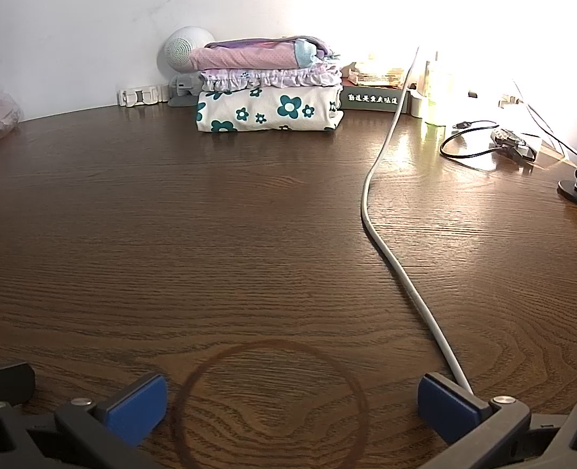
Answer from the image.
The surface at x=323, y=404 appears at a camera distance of 6.2 inches.
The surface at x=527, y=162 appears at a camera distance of 16.9 inches.
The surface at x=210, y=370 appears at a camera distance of 6.9 inches.
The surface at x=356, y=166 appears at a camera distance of 15.1 inches.
